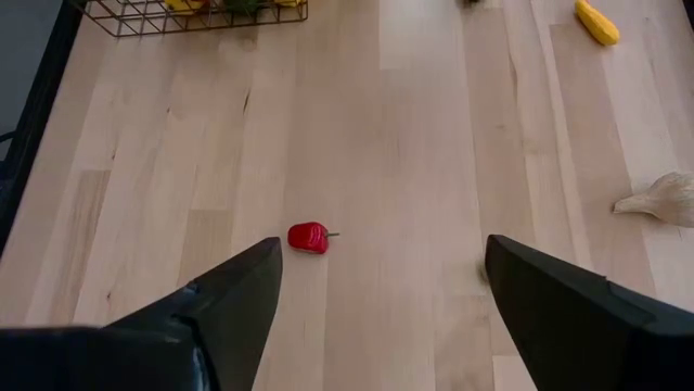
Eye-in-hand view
The red toy pepper within 9 centimetres of the fingers' ends? Yes or no?
No
Am I, at my fingertips, closer than 14 centimetres to the white garlic? Yes or no?
No
